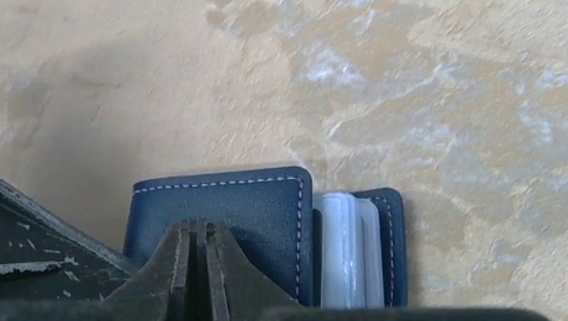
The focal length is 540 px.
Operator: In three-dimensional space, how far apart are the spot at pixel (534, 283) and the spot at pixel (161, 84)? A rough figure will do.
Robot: Close to 16 cm.
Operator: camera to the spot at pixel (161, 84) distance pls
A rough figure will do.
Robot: Looks like 24 cm.
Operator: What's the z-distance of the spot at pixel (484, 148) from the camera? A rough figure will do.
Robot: 18 cm or so.
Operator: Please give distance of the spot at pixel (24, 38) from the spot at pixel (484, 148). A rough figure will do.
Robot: ~26 cm
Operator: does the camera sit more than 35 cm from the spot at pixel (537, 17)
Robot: no
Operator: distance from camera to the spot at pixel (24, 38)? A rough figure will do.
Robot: Around 30 cm.
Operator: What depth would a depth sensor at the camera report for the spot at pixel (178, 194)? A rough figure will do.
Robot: It's about 16 cm away.
